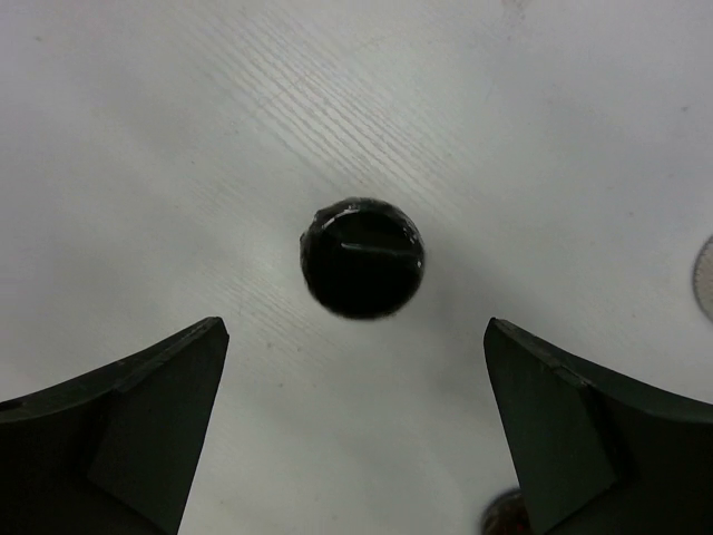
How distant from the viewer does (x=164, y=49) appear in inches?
9.03

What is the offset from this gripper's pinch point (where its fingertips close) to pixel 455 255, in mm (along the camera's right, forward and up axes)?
(57, 94, 26)

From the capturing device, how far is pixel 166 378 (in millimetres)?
105

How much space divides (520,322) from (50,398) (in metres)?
0.23

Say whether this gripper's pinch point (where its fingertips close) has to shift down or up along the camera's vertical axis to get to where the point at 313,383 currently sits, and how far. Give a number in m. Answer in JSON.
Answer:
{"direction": "down", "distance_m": 0.048}

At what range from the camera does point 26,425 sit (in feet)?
0.20

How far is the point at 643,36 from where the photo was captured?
0.22 m

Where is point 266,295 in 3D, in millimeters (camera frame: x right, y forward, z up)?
(-49, 250, -17)

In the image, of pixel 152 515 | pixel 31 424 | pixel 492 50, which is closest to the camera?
pixel 31 424

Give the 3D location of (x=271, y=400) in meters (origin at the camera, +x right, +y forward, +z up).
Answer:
(-0.048, 0.260, -0.080)

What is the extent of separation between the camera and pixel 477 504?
0.879 ft

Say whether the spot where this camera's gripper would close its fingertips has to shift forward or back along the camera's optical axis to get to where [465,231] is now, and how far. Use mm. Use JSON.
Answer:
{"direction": "forward", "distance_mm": 92}

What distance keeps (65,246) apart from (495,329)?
0.24m

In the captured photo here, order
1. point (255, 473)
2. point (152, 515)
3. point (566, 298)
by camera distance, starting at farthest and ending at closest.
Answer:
point (255, 473), point (566, 298), point (152, 515)

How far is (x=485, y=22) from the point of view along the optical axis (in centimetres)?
22.3

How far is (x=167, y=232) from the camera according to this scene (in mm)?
245

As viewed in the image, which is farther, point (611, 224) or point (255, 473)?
point (255, 473)

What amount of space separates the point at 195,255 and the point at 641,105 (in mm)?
253

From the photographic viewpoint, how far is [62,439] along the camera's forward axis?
69mm

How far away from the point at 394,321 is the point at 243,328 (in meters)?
0.09

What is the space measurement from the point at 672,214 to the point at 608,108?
0.223 feet

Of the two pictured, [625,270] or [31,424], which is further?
[625,270]

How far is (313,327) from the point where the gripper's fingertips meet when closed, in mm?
106

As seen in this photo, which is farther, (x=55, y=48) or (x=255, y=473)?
(x=255, y=473)

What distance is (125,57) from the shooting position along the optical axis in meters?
0.23

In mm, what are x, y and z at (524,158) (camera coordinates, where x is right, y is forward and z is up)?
(92, 234, 57)

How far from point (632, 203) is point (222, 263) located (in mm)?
228
